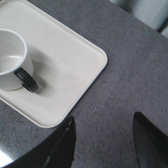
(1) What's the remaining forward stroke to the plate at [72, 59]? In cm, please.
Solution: 29.7cm
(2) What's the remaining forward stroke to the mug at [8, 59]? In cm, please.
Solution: 27.1cm
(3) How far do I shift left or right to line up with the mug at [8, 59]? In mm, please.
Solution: 212mm to the left
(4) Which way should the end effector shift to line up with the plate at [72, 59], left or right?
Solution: Left
